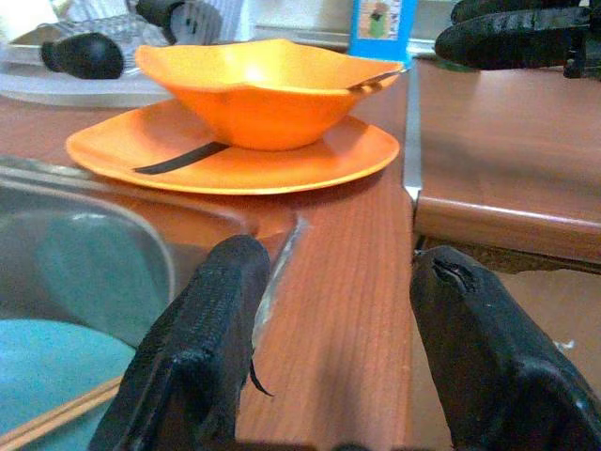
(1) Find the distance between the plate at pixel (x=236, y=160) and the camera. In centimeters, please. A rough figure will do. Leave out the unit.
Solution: 28
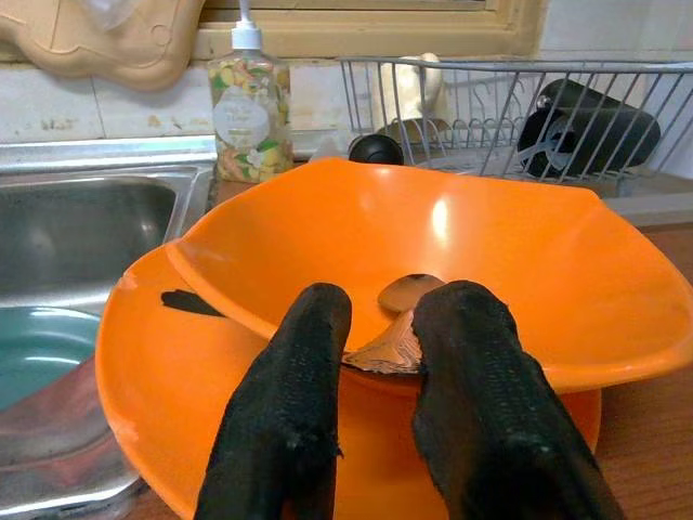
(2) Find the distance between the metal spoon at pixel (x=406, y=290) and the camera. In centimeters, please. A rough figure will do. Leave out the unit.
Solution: 23
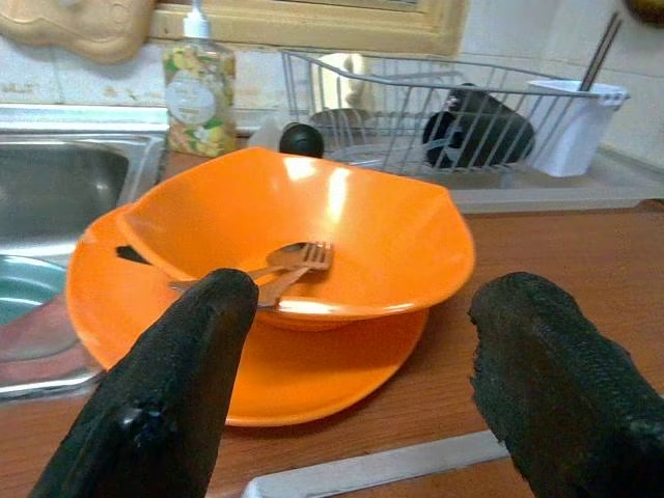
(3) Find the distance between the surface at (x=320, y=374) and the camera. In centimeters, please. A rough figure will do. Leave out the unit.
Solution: 21
